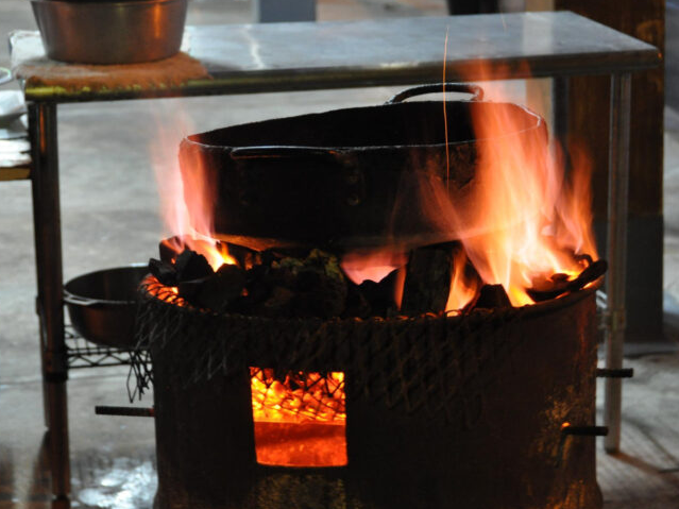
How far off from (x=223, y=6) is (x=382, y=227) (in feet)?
55.9

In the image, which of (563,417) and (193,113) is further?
(193,113)

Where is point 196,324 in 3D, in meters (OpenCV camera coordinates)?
(-0.26, 0.13, 3.95)

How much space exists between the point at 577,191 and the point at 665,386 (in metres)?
1.33

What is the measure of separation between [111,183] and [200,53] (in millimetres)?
5604

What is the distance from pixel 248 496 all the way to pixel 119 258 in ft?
15.6

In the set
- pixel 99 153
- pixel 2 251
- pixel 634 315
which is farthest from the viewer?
pixel 99 153

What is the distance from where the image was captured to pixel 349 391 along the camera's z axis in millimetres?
3860

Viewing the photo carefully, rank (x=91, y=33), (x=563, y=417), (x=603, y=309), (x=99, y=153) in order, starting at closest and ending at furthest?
(x=563, y=417)
(x=91, y=33)
(x=603, y=309)
(x=99, y=153)

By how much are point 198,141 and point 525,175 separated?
701 mm

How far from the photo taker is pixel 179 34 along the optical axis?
202 inches

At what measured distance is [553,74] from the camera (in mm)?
5175

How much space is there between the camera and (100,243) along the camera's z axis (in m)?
9.07

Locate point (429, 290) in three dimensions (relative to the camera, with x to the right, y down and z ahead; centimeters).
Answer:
(16, 7, 393)

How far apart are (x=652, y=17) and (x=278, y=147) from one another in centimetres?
303

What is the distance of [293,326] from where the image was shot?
380 cm

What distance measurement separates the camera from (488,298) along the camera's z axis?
3951mm

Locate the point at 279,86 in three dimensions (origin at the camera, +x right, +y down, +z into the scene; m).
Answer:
(-0.13, -0.38, 4.89)

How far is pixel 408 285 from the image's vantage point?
12.9ft

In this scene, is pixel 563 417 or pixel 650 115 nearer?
pixel 563 417

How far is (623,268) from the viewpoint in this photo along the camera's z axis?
18.8ft

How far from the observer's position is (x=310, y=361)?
3788 millimetres
